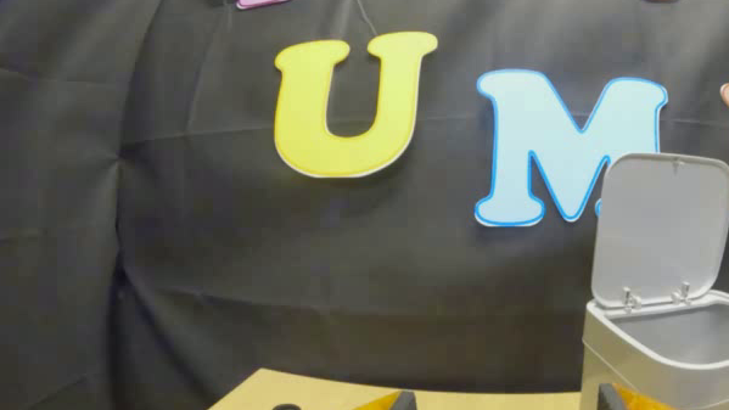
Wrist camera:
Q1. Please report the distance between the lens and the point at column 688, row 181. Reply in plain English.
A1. Relative to the camera, the point at column 688, row 181 sits at a depth of 0.371 m.

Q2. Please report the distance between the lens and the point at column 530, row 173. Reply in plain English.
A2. Relative to the camera, the point at column 530, row 173 sits at a depth of 0.689 m.

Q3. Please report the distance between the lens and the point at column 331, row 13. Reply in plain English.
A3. Relative to the camera, the point at column 331, row 13 sits at a depth of 0.845 m.

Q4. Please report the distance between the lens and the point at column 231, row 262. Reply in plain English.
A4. Relative to the camera, the point at column 231, row 262 sits at a depth of 0.865 m.

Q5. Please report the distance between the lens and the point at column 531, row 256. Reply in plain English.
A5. Relative to the camera, the point at column 531, row 256 sits at a depth of 0.699 m.

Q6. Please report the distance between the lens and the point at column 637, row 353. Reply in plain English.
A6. Relative to the camera, the point at column 637, row 353 sits at a depth of 0.263 m.

